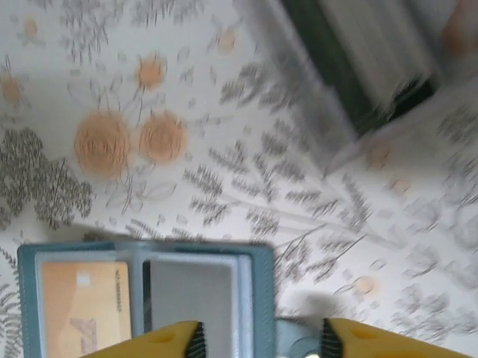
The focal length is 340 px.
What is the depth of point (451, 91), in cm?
15.5
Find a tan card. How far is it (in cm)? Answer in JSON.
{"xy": [85, 293], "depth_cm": 19.6}
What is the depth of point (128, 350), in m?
0.073
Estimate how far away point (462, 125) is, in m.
0.157
